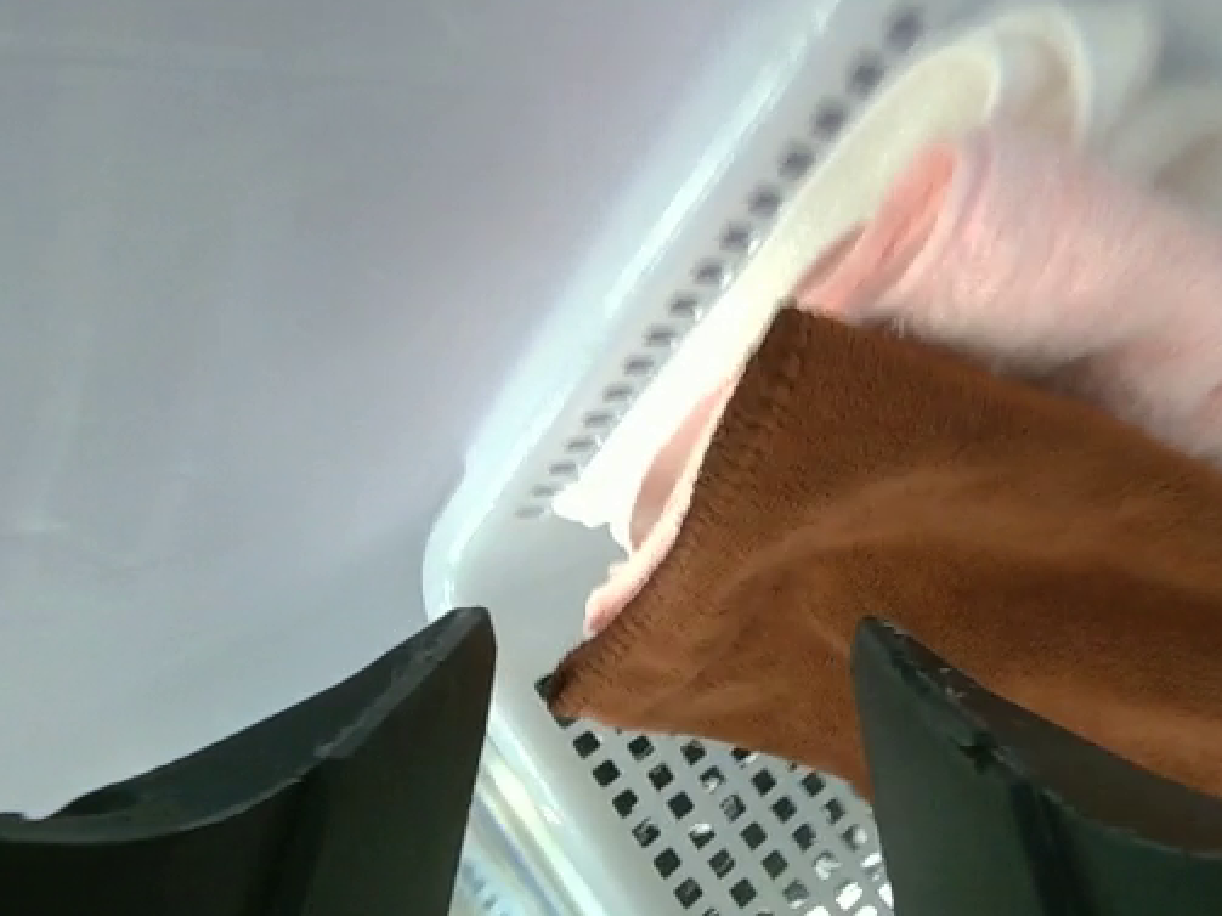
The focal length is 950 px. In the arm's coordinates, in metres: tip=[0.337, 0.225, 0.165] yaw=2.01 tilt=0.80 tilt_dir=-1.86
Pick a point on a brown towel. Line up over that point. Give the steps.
Brown towel: at (1113, 584)
Where the gripper would land: (867, 525)
Error right in the picture ~ 0.045 m
Error up in the picture ~ -0.011 m
Picture right, in the arm's axes = (cos(yaw), sin(yaw)) = (cos(2.01), sin(2.01)) = (-0.425, 0.905)
Picture up, in the arm's axes = (-sin(yaw), cos(yaw)) = (-0.905, -0.425)
Move = error right * picture right + error up * picture up = 0.045 * (-0.425, 0.905) + (-0.011) * (-0.905, -0.425) = (-0.009, 0.045) m
Target = tip + move = (0.337, 0.225) + (-0.009, 0.045) = (0.328, 0.270) m
Length of the move = sqrt((-0.009)**2 + 0.045**2) = 0.046 m
Lined up already (within 0.02 m)? 0.046 >= 0.02, so no
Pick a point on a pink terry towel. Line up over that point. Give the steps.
Pink terry towel: at (1006, 251)
Where the gripper would land: (867, 525)
Error right in the picture ~ 0.024 m
Error up in the picture ~ 0.057 m
Picture right, in the arm's axes = (cos(yaw), sin(yaw)) = (cos(2.01), sin(2.01)) = (-0.425, 0.905)
Picture up, in the arm's axes = (-sin(yaw), cos(yaw)) = (-0.905, -0.425)
Move = error right * picture right + error up * picture up = 0.024 * (-0.425, 0.905) + 0.057 * (-0.905, -0.425) = (-0.062, -0.003) m
Target = tip + move = (0.337, 0.225) + (-0.062, -0.003) = (0.275, 0.222) m
Length of the move = sqrt((-0.062)**2 + (-0.003)**2) = 0.062 m
Lined up already (within 0.02 m)? 0.062 >= 0.02, so no
